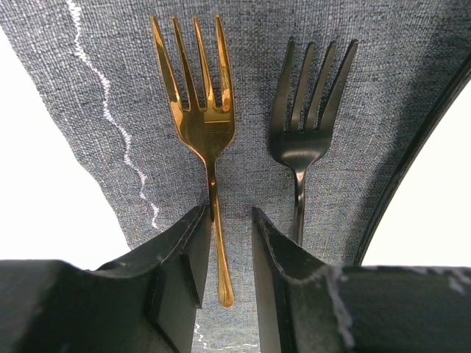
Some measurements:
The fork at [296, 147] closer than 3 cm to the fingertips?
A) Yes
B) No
B
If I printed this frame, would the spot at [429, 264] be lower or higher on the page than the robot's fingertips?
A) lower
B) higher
A
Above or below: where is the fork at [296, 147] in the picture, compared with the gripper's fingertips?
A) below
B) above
B
